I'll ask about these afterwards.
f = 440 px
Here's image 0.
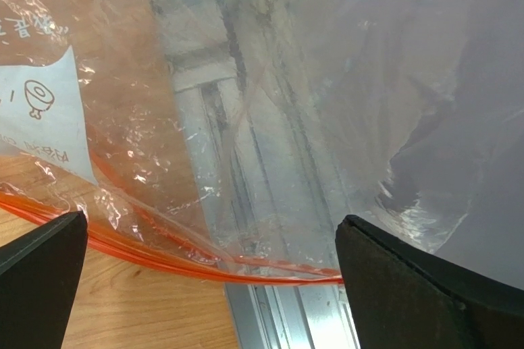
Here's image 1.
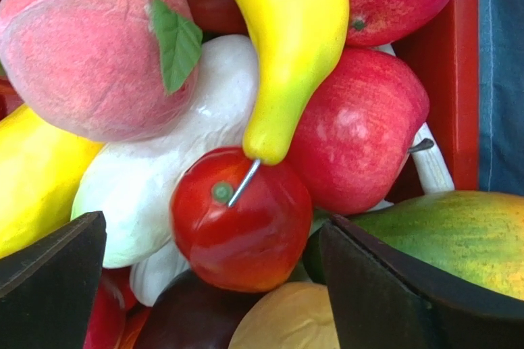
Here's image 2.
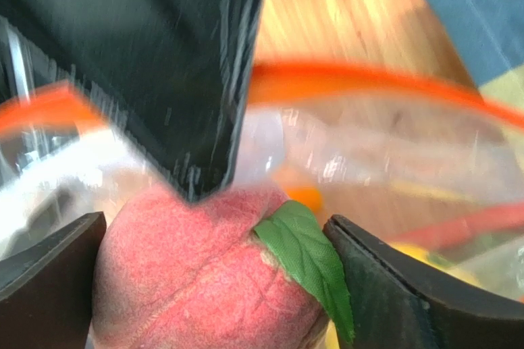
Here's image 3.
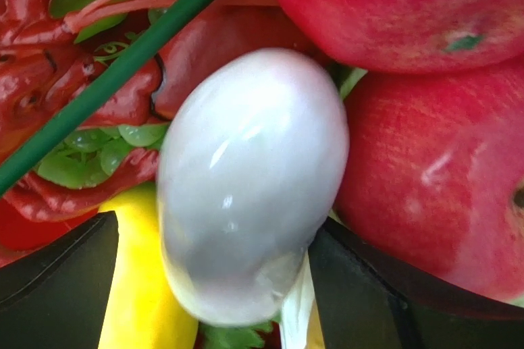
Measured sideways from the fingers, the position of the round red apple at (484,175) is 6.4 cm to the right.
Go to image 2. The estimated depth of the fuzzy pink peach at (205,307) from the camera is 10.5 cm.
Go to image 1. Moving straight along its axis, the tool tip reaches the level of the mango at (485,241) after 0.9 cm.
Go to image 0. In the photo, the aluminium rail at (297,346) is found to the right of the gripper.
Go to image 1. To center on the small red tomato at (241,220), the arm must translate right.
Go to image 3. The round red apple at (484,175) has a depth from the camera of 10.0 cm.
